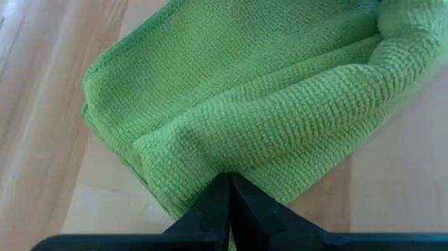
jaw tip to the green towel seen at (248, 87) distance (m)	0.05
